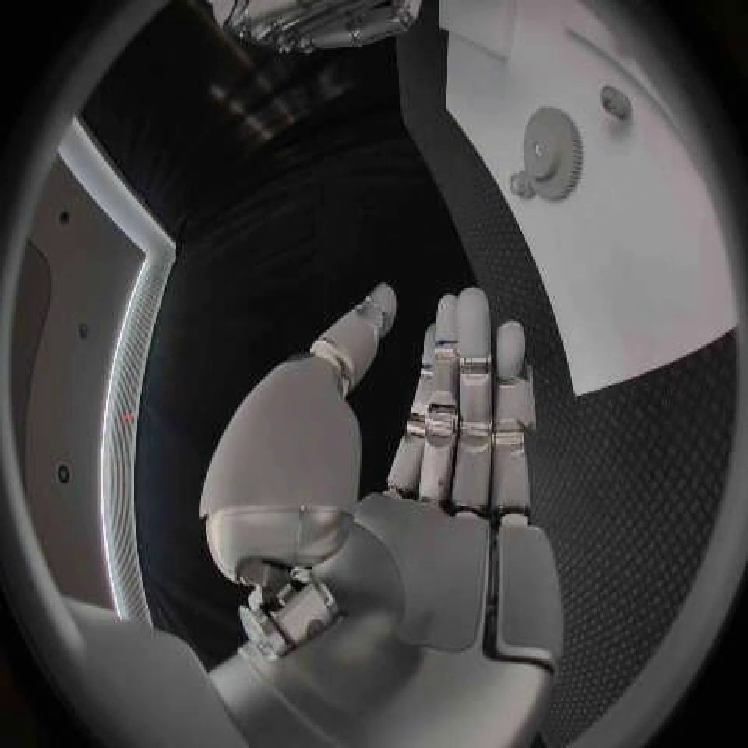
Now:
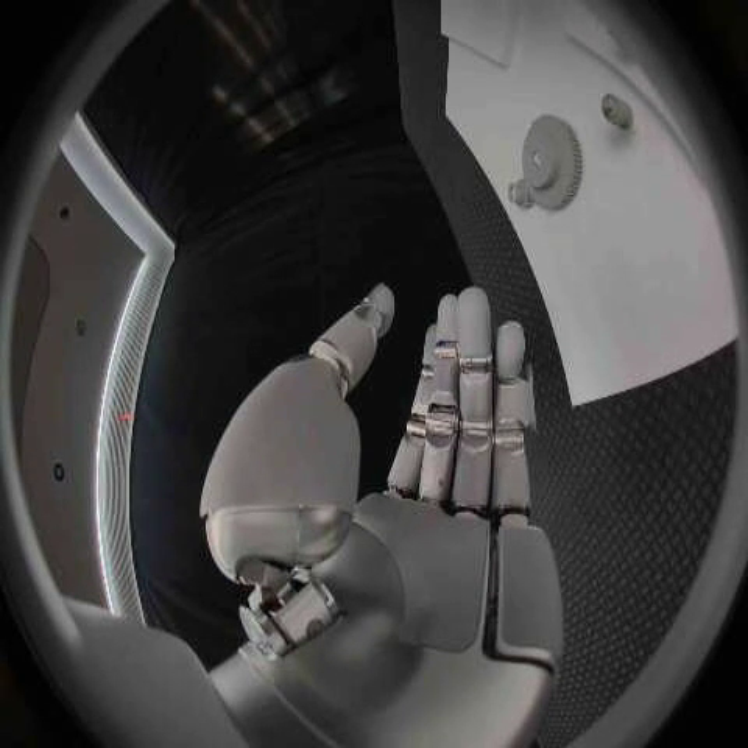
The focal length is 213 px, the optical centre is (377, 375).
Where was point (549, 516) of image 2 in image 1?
[553, 506]
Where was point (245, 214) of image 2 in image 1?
[246, 212]
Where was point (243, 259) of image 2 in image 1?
[245, 257]
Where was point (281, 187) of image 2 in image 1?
[281, 185]
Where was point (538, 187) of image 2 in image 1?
[539, 178]
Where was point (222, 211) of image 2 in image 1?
[222, 210]
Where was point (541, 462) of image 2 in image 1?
[545, 452]
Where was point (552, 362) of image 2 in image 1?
[555, 352]
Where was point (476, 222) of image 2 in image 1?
[477, 214]
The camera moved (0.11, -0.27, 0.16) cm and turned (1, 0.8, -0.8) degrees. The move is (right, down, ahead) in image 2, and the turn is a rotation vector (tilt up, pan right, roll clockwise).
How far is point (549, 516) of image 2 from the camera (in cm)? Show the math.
Match in image 1: (553, 506)
Lens distortion: too large to triangulate
Estimated depth ≈ 17.6 cm
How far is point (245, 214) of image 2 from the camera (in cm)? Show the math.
Match in image 1: (246, 212)
Lens distortion: too large to triangulate
Estimated depth ≈ 115.5 cm
